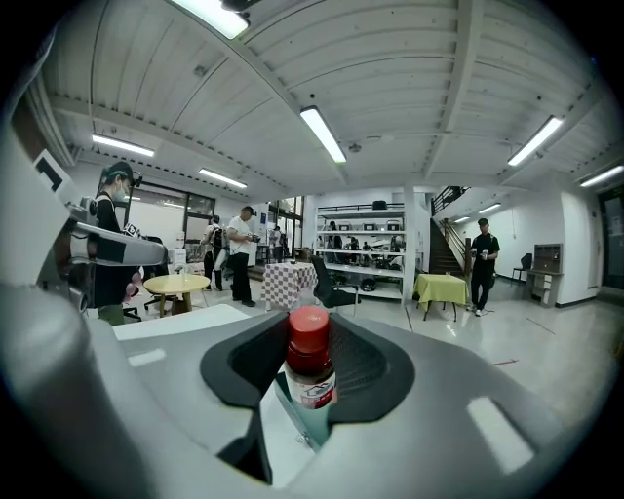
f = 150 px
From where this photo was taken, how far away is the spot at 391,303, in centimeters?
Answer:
Around 264.2 cm
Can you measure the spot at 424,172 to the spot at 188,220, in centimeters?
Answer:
Around 669.2 cm
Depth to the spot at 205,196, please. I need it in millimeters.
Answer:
Around 4353 mm
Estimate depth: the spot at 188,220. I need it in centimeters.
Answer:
Around 398.8 cm
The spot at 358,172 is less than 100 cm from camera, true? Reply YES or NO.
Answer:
NO
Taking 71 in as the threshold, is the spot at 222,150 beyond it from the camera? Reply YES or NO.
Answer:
YES
